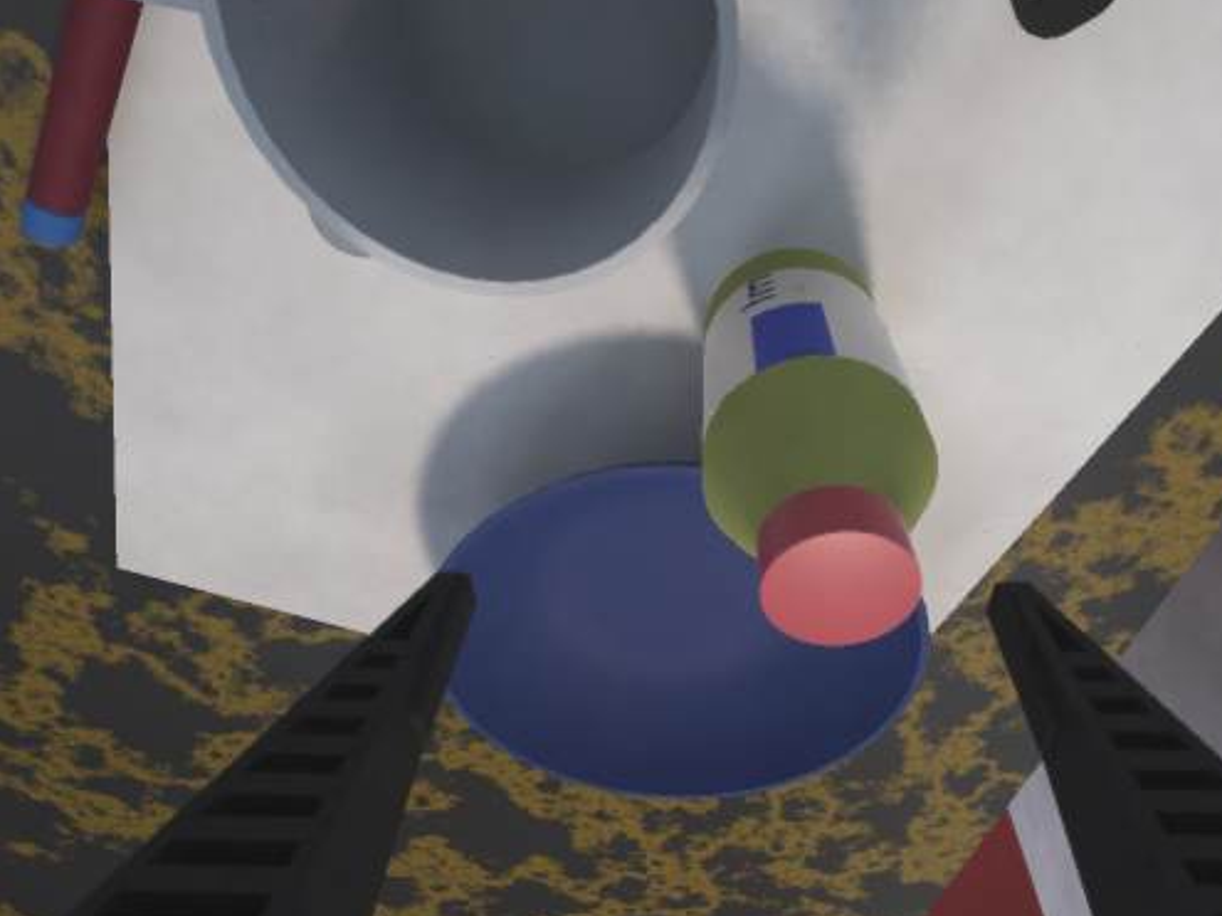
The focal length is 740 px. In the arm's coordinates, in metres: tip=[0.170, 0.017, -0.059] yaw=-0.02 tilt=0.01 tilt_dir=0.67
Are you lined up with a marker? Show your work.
Marker: pixel (90, 62)
Spot straight below the gripper: (728, 512)
Error right in the picture ≈ -0.152 m
Error up in the picture ≈ 0.075 m
Picture right, in the arm's axes = (cos(yaw), sin(yaw)) = (cos(-0.02), sin(-0.02)) = (1.000, -0.020)
Picture up, in the arm's axes = (-sin(yaw), cos(yaw)) = (0.020, 1.000)
Move = error right × picture right + error up × picture up = -0.152 × (1.000, -0.020) + 0.075 × (0.020, 1.000) = (-0.150, 0.078) m
New position = tip + move = (0.170, 0.017) + (-0.150, 0.078) = (0.020, 0.095) m
Distance to move = √((-0.150)² + 0.078²) = 0.169 m
Lined up (within 0.02 m)? 0.169 ≥ 0.02, so no
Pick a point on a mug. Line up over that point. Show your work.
Mug: pixel (455, 33)
Spot straight below the gripper: (728, 512)
Error right in the picture ≈ -0.067 m
Error up in the picture ≈ 0.082 m
Picture right, in the arm's axes = (cos(yaw), sin(yaw)) = (cos(-0.02), sin(-0.02)) = (1.000, -0.020)
Picture up, in the arm's axes = (-sin(yaw), cos(yaw)) = (0.020, 1.000)
Move = error right × picture right + error up × picture up = -0.067 × (1.000, -0.020) + 0.082 × (0.020, 1.000) = (-0.065, 0.083) m
New position = tip + move = (0.170, 0.017) + (-0.065, 0.083) = (0.105, 0.100) m
Distance to move = √((-0.065)² + 0.083²) = 0.105 m
Already lined up (within 0.02 m)? 0.105 ≥ 0.02, so no
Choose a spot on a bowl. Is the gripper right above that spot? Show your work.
Bowl: pixel (655, 648)
Spot straight below the gripper: (728, 512)
Error right in the picture ≈ -0.024 m
Error up in the picture ≈ -0.143 m
Picture right, in the arm's axes = (cos(yaw), sin(yaw)) = (cos(-0.02), sin(-0.02)) = (1.000, -0.020)
Picture up, in the arm's axes = (-sin(yaw), cos(yaw)) = (0.020, 1.000)
Move = error right × picture right + error up × picture up = -0.024 × (1.000, -0.020) + (-0.143) × (0.020, 1.000) = (-0.027, -0.143) m
New position = tip + move = (0.170, 0.017) + (-0.027, -0.143) = (0.143, -0.126) m
Distance to move = √((-0.027)² + (-0.143)²) = 0.146 m
Lined up (within 0.02 m)? 0.146 ≥ 0.02, so no
